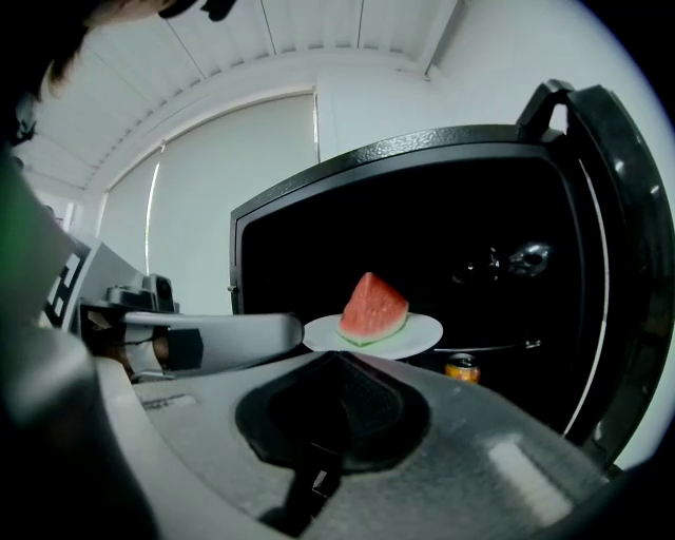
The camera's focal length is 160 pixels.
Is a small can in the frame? Yep
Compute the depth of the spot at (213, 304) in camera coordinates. About 807mm
